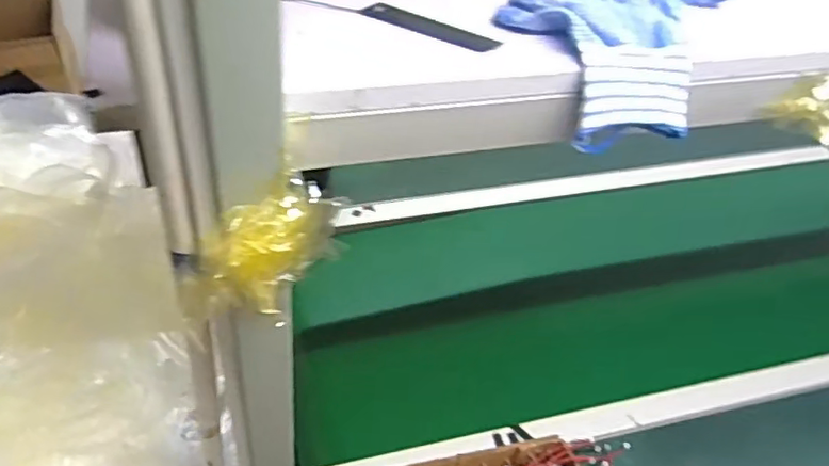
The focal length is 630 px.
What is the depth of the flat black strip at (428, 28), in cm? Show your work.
Edges: (366, 7), (495, 49)
True size: about 9.5 cm
Size in the image = sqrt((495 - 366)^2 + (49 - 7)^2) = 136 px
Distance = focal length * true size / size in the image = 630 * 9.5 / 136 = 44.0 cm
